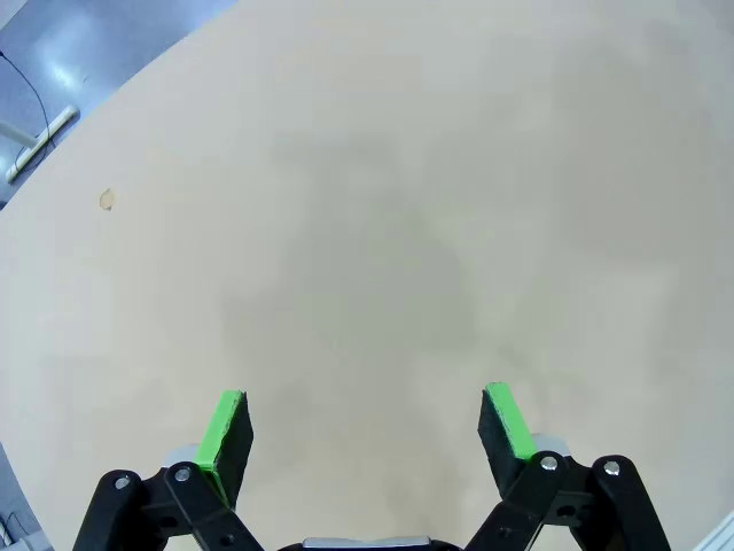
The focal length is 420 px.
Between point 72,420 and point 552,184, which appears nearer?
point 552,184

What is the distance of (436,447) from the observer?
0.241 meters

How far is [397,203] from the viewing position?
0.262 meters

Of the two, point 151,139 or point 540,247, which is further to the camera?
point 151,139

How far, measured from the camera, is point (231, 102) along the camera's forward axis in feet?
0.941

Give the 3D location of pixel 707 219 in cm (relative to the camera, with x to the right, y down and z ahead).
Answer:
(25.7, -4.7, 23.5)

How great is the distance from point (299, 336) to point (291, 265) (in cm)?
4.6

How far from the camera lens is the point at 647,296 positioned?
0.774 feet

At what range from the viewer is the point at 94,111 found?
0.306 m

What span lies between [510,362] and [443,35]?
241mm

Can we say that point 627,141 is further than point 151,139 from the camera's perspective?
No

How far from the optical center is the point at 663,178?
0.243 metres

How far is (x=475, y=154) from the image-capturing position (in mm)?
260

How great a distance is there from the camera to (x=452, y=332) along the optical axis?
0.817 feet

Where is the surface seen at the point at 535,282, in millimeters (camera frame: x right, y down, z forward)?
(106, 0, 246)

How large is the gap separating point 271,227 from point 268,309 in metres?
0.054

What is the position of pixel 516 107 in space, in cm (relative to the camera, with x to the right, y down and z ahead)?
(10.6, -12.3, 26.1)

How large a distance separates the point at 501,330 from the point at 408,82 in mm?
182

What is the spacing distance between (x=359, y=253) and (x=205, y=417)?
6.00 inches

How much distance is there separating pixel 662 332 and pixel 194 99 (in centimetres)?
38.9

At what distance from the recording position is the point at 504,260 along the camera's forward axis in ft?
0.822
